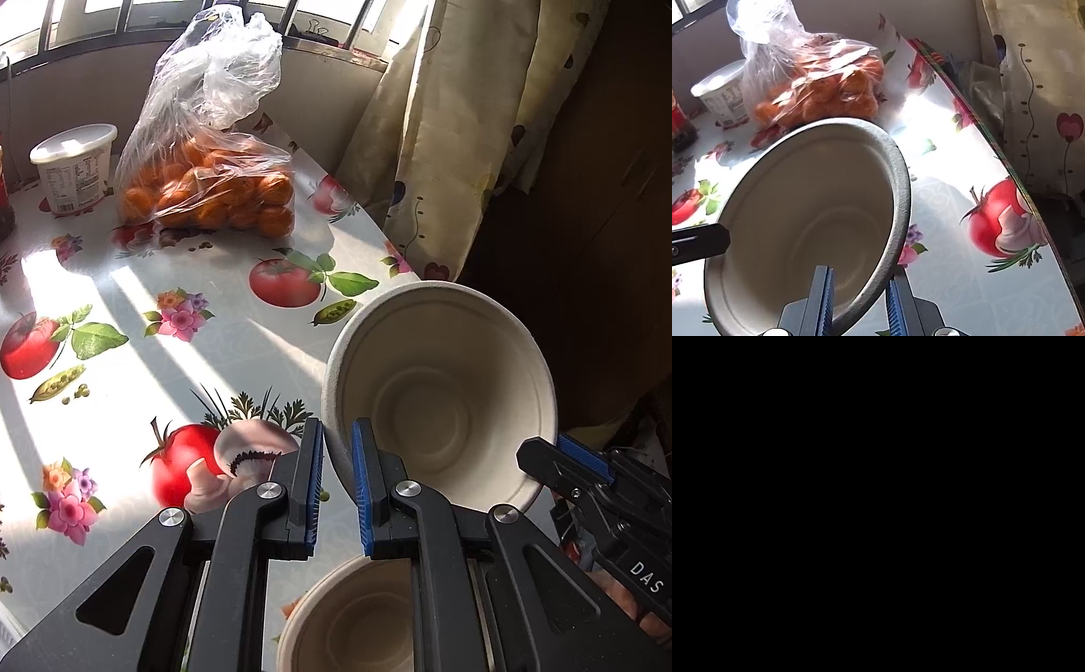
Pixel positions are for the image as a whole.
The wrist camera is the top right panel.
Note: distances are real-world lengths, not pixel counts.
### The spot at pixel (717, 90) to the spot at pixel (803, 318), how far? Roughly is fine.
around 48 centimeters

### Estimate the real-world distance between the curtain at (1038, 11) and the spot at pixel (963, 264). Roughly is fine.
around 34 centimeters

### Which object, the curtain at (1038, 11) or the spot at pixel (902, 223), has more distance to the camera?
the curtain at (1038, 11)

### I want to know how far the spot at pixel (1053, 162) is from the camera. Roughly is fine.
around 42 centimeters

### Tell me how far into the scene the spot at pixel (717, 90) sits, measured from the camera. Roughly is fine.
around 47 centimeters

